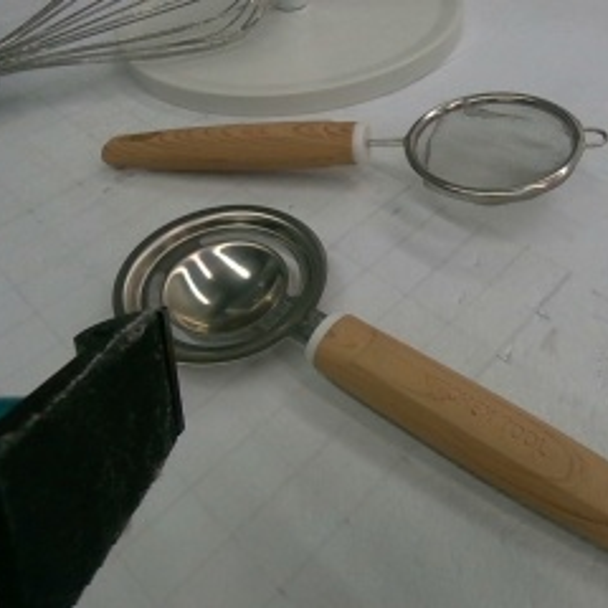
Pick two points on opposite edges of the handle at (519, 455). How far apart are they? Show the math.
Real size: about 1.9 cm
Edges: (501, 487), (540, 422)
Size in pixels = sqrt((540 - 501)^2 + (487 - 422)^2) = 76 px
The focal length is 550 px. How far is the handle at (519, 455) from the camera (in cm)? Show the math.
Distance from the camera = focal length * real size / size in pixels = 550 * 1.9 / 76 = 13.8 cm
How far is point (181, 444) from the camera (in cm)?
16.2
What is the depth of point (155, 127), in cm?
27.2
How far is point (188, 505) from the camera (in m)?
0.151
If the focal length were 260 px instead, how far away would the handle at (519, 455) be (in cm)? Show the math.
Distance from the camera = focal length * real size / size in pixels = 260 * 1.9 / 76 = 6.5 cm
